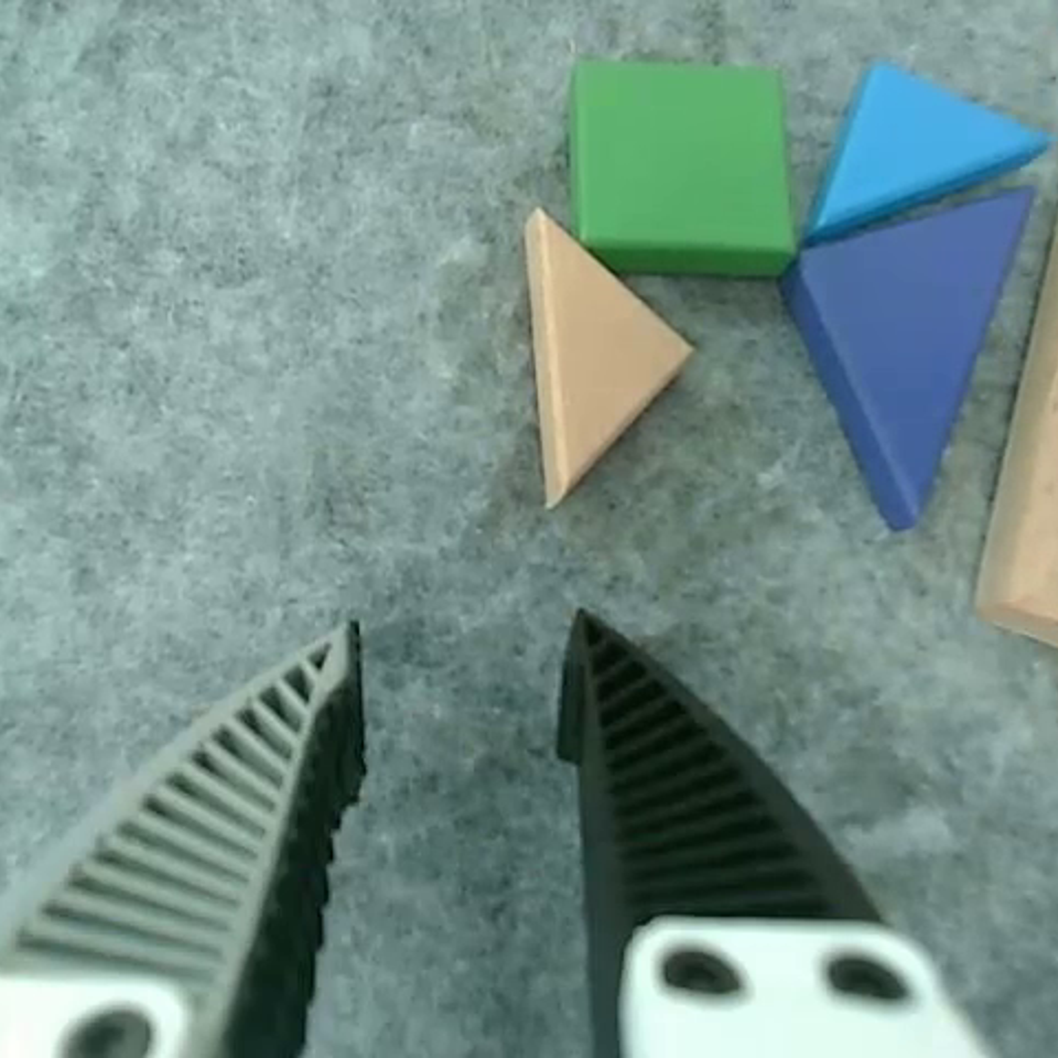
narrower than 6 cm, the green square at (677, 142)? Yep.
